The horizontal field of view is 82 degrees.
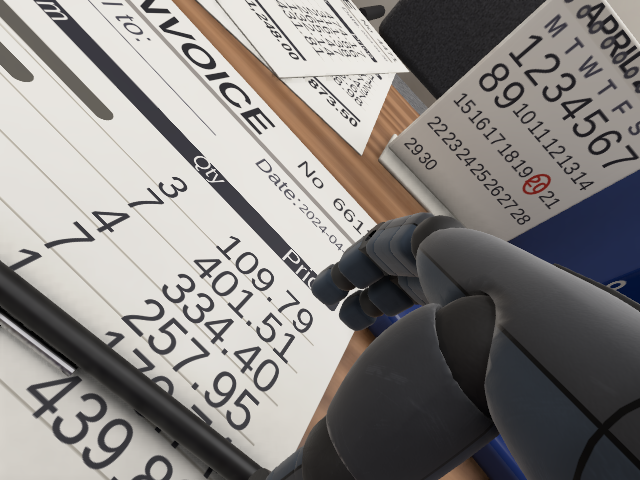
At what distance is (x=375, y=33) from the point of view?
0.98 meters

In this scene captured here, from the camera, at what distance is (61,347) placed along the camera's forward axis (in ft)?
0.61

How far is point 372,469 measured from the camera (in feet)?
0.23

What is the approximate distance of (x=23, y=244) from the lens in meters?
0.21

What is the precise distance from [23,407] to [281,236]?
21.7 cm

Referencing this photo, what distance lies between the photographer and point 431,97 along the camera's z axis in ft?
6.46

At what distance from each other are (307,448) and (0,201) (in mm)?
232

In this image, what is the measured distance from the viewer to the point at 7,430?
166 mm

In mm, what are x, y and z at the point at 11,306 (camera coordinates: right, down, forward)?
(-150, 32, 180)

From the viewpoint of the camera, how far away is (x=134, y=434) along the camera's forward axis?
195mm

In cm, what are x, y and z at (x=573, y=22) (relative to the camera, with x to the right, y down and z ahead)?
(30.8, -26.4, 44.9)

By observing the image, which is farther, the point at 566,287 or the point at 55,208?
the point at 55,208

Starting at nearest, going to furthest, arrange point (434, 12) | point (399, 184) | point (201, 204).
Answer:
point (201, 204) → point (399, 184) → point (434, 12)

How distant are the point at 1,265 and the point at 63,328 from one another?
4.4 cm

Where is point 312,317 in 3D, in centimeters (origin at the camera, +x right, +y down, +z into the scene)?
(-0.6, 6.7, 31.7)

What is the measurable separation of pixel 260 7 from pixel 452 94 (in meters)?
0.33

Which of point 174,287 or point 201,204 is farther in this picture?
point 201,204

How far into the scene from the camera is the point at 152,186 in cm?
28.3

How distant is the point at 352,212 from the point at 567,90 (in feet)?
1.09

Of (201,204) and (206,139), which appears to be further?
(206,139)

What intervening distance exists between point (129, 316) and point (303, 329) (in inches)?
5.22

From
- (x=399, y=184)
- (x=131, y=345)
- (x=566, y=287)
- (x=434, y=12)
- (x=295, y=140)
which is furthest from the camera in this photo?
(x=434, y=12)

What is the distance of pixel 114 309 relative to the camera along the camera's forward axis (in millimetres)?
221
